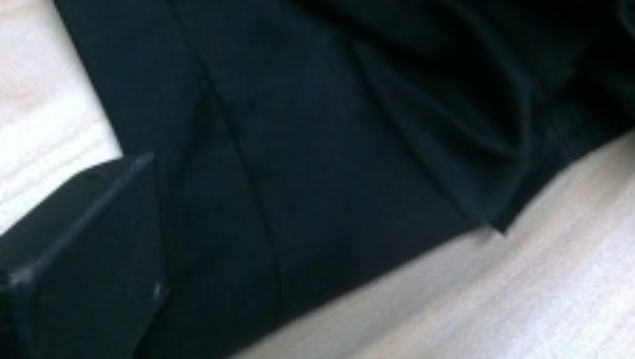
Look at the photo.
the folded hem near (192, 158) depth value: 154 millimeters
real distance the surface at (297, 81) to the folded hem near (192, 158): 36 millimeters
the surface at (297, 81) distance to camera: 169 millimeters
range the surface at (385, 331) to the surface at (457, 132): 58 millimeters
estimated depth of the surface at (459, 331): 150 millimeters
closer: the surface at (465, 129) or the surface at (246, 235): the surface at (246, 235)
